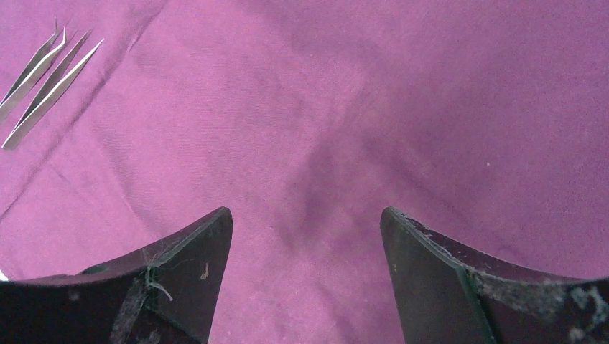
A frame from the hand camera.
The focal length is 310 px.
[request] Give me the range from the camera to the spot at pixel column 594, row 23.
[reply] 19.4 cm
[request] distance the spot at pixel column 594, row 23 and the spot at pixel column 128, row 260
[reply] 28.1 cm
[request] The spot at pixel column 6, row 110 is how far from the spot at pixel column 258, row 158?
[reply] 24.5 cm
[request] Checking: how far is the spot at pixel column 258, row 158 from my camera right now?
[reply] 23.3 cm
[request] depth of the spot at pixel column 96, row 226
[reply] 25.8 cm
